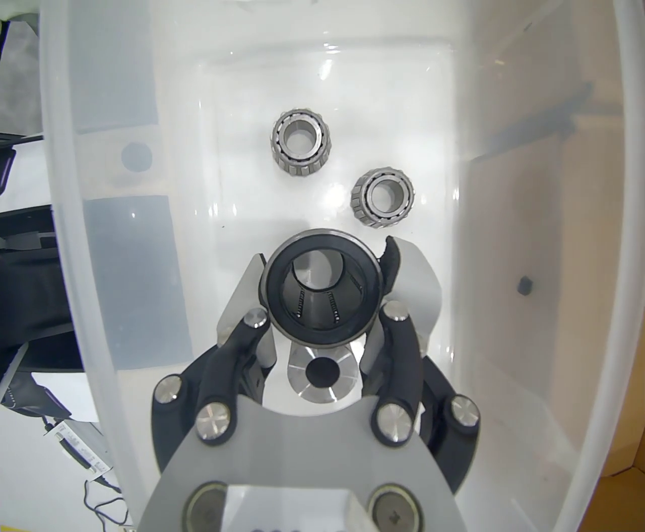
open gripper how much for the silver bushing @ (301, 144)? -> 35 millimetres
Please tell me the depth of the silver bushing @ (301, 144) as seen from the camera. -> 150 millimetres
